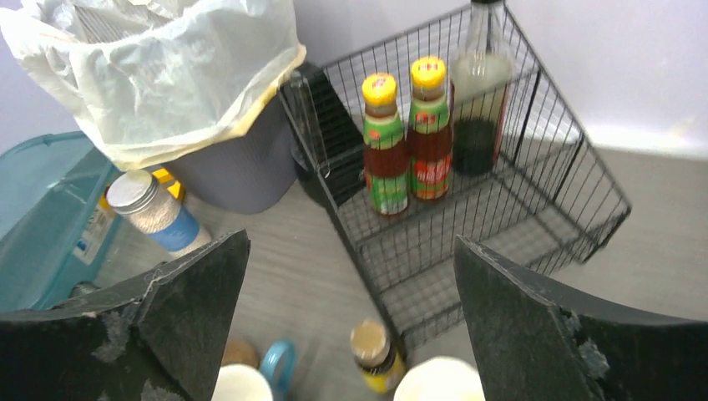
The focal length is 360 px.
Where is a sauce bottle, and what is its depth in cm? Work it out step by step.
Location: (428, 138)
Endpoints: (408, 128), (450, 128)
Apparent size = 450 − 408 = 42 px
True size ≈ 4.4 cm
Depth = focal length × true size / apparent size = 360 × 4.4 / 42 = 37.7 cm
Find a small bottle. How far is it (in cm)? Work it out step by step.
Location: (141, 200)
Endpoints: (142, 231), (174, 199)
Apparent size = √((174 − 142)² + (231 − 199)²) = 45 px
True size ≈ 5.5 cm
Depth = focal length × true size / apparent size = 360 × 5.5 / 45 = 44.0 cm
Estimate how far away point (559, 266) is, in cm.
43.3
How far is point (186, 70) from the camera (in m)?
0.324
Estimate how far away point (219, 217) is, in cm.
57.0
